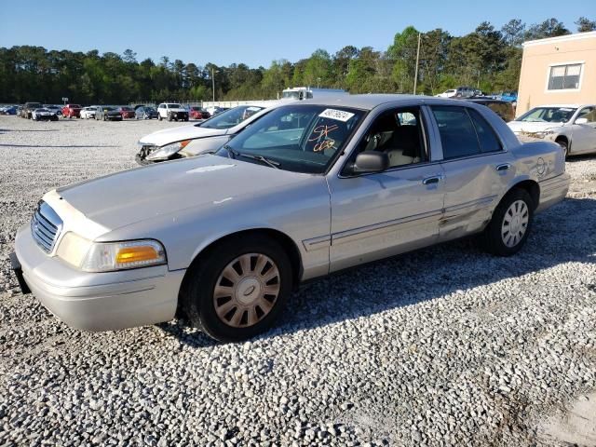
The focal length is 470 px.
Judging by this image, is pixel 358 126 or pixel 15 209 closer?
pixel 358 126

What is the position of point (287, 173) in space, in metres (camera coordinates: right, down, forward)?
(-0.08, -0.36, 3.42)

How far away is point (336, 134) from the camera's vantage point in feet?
12.0

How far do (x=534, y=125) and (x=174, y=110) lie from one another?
36.4 m

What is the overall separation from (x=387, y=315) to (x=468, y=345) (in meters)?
0.62

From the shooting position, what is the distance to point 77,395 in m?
2.58

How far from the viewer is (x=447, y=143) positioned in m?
4.14

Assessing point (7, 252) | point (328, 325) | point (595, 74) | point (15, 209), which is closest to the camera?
point (328, 325)

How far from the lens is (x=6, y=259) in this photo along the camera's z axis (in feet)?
14.9

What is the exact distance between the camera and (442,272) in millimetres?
4418

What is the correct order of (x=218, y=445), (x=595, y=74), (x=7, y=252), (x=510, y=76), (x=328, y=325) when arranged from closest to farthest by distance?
(x=218, y=445)
(x=328, y=325)
(x=7, y=252)
(x=595, y=74)
(x=510, y=76)

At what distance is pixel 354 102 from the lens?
3.94m

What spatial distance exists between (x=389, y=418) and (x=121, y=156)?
12.9m

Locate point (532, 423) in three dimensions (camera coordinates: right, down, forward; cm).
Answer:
(120, 102, 243)

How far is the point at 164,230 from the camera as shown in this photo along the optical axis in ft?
8.93

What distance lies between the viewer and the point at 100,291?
2596 mm

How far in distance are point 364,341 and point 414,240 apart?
1.12 meters

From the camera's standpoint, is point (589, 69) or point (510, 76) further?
point (510, 76)

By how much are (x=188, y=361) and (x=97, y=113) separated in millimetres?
50383

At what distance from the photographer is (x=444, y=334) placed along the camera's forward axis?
3285 millimetres

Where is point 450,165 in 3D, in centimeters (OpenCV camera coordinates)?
(131, -50, 406)

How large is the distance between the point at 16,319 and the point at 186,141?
5117 millimetres

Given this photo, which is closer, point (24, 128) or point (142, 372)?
point (142, 372)
